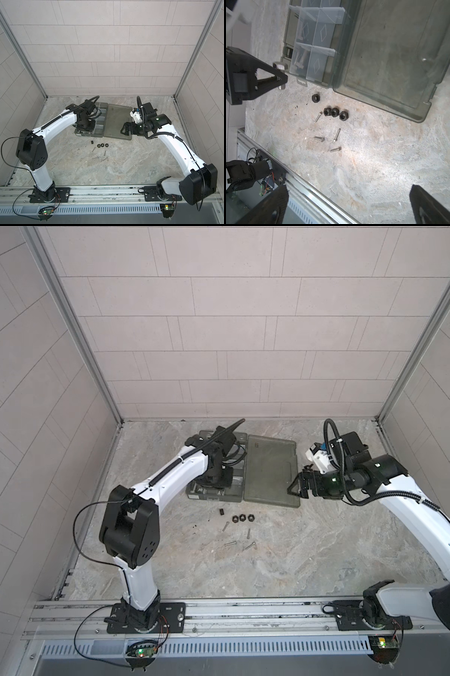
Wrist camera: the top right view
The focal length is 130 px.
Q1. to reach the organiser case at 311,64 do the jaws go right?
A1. No

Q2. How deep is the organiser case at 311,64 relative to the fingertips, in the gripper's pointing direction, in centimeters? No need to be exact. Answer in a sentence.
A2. In the gripper's forward direction, the gap from the tips to the organiser case at 311,64 measures 27 cm.

